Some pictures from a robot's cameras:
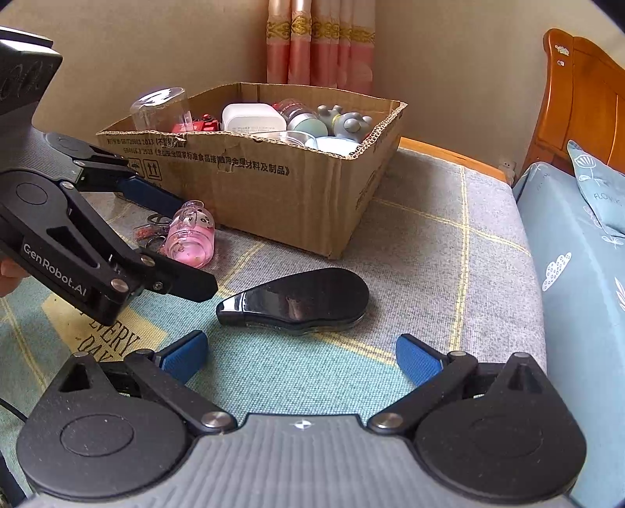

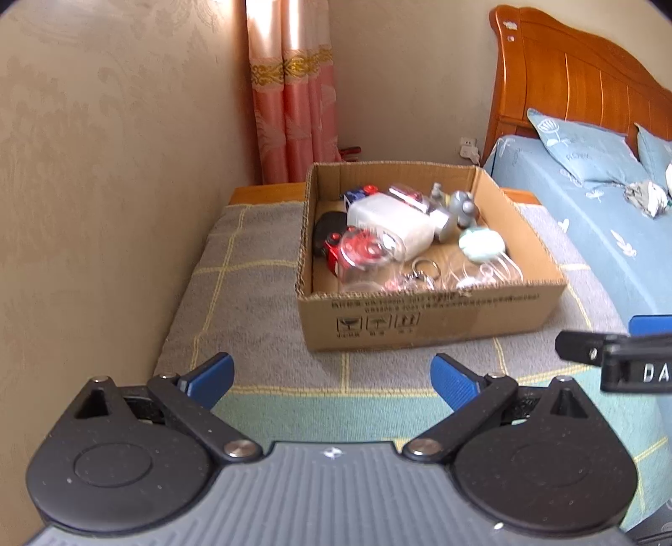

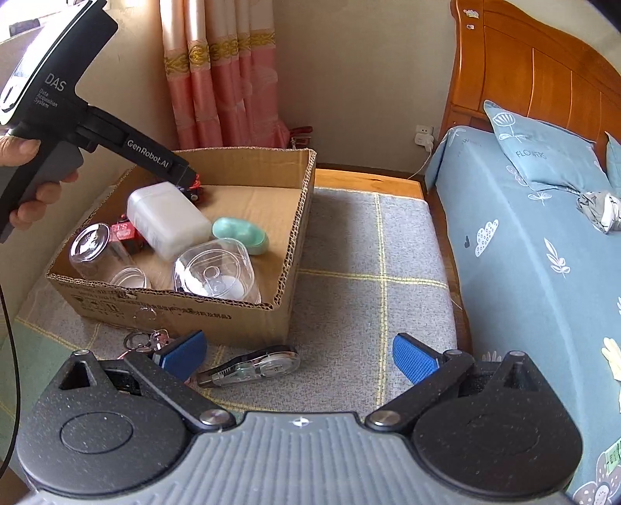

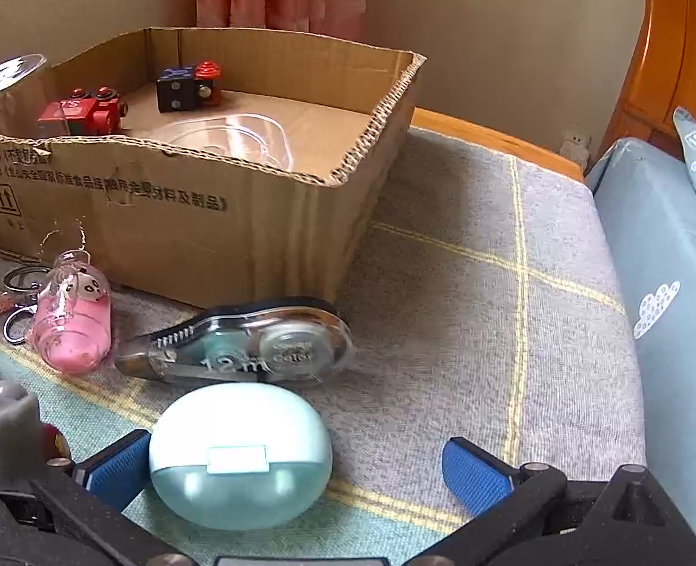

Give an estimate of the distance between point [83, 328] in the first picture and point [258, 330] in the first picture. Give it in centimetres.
12.1
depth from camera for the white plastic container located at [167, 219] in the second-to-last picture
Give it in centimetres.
28.4
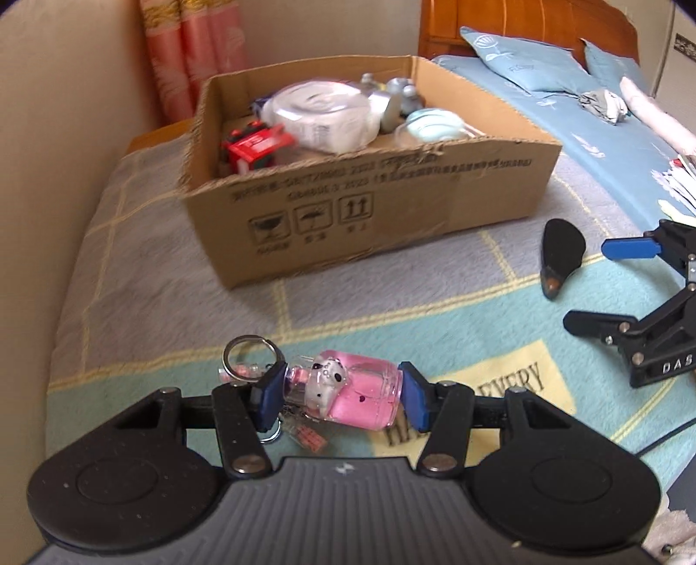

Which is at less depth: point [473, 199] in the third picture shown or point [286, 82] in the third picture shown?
point [473, 199] in the third picture shown
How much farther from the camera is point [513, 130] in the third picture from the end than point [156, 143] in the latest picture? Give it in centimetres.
42.9
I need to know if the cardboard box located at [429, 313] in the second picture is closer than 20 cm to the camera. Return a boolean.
false
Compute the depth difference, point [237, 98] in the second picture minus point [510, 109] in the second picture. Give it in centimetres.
-44.0
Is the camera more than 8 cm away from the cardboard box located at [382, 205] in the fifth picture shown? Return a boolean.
true
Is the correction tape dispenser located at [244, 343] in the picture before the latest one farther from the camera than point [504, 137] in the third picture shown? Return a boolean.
false
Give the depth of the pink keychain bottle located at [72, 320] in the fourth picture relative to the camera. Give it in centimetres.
14.4
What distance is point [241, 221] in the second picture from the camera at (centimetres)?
43.1
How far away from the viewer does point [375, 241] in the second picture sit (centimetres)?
32.7
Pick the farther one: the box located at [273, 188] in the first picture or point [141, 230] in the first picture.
point [141, 230] in the first picture
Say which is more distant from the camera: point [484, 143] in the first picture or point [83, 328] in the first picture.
point [484, 143] in the first picture
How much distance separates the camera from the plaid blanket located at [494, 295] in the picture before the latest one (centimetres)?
22.5
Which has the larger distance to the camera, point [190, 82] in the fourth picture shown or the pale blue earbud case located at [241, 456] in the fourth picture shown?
point [190, 82] in the fourth picture shown
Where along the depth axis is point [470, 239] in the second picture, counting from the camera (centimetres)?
33.3
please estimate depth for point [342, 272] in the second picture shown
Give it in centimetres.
30.8
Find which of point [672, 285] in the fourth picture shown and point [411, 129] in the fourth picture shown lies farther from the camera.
point [672, 285] in the fourth picture shown
